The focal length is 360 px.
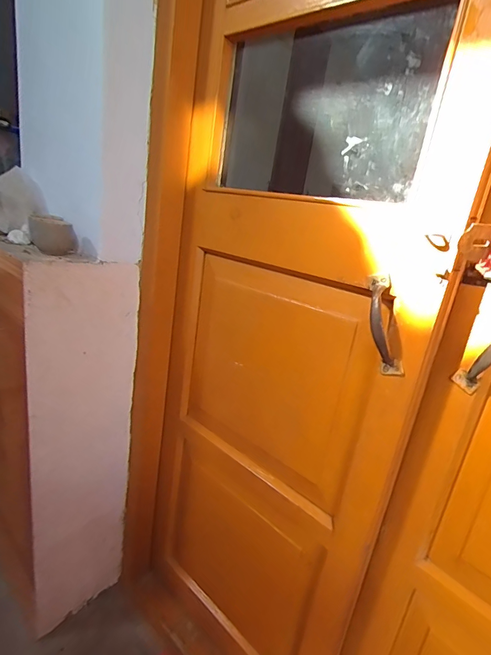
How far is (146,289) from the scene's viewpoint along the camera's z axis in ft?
2.494

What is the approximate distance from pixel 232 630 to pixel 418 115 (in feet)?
3.459

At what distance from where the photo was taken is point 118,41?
0.561m

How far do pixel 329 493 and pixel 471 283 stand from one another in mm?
381

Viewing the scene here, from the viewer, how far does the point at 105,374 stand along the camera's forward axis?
771mm

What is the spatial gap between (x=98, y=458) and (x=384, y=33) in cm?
92.7

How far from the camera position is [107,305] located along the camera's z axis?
28.85 inches

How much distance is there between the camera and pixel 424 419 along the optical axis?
519 mm

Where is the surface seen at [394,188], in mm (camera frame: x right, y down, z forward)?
(197, -184, 478)

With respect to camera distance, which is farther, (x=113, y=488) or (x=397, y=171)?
(x=113, y=488)

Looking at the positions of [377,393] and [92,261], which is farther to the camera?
[92,261]

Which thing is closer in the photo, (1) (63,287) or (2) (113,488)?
(1) (63,287)

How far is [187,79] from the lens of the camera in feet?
2.130

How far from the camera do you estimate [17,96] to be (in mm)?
797

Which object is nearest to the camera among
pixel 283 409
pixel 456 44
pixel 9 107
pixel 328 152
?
pixel 456 44

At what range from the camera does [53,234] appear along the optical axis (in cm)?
68.7

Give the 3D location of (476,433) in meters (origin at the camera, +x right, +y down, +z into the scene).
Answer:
(0.307, 0.141, 0.481)

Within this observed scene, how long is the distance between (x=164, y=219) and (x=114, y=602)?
97.5 cm

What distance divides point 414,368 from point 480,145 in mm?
266

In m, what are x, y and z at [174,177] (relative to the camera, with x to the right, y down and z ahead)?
(-0.136, -0.287, 0.693)

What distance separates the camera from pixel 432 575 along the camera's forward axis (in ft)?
1.767

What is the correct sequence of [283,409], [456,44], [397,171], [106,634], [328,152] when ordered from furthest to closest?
1. [106,634]
2. [283,409]
3. [328,152]
4. [397,171]
5. [456,44]

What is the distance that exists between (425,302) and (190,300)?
46.2cm
